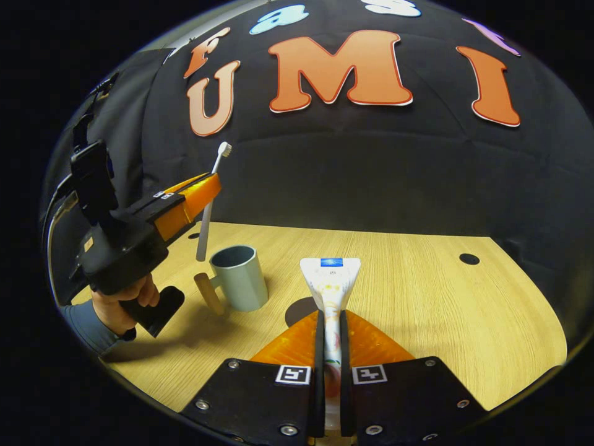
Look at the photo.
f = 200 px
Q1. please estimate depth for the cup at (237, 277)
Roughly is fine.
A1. about 26 centimetres

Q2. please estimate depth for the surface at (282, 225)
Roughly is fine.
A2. about 63 centimetres

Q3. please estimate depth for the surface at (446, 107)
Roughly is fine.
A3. about 27 centimetres

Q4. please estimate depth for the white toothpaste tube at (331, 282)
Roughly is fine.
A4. about 14 centimetres

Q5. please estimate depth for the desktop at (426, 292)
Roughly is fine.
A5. about 26 centimetres

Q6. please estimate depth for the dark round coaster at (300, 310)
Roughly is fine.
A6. about 27 centimetres

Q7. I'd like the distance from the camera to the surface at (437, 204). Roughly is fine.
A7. about 39 centimetres

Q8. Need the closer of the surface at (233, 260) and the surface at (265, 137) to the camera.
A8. the surface at (233, 260)

